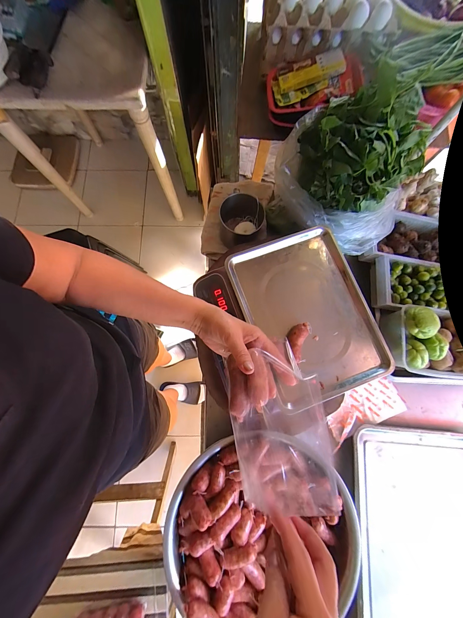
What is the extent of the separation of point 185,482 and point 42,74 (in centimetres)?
127.2

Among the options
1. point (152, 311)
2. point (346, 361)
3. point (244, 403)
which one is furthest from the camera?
point (346, 361)

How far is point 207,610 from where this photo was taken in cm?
42.1

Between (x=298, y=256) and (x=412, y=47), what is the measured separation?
0.572 m

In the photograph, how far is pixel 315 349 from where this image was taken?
1.512ft

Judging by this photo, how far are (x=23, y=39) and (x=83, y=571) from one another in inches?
59.68

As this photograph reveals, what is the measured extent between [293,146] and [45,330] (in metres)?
0.590

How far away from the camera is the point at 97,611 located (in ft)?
1.509

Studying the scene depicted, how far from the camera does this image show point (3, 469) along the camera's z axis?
6.23 inches

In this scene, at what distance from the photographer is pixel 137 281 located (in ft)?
1.151

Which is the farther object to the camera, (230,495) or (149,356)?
(149,356)

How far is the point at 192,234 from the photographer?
4.705 ft

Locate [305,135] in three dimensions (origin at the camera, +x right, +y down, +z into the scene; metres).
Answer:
(0.169, -0.394, 0.537)

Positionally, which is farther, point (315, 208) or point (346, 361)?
point (315, 208)

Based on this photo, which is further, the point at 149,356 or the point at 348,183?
the point at 149,356

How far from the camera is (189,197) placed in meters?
1.427

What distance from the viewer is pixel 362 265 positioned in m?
0.652

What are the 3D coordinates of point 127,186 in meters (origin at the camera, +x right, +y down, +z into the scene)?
(-0.672, -0.793, 1.532)

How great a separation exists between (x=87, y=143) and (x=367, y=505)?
2187 mm

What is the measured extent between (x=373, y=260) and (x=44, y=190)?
5.850ft

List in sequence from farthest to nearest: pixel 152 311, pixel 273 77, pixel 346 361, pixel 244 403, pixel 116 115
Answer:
1. pixel 116 115
2. pixel 273 77
3. pixel 346 361
4. pixel 152 311
5. pixel 244 403

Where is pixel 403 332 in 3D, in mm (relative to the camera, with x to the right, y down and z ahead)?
(400, 55, 548)

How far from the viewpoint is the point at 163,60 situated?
78.3 cm
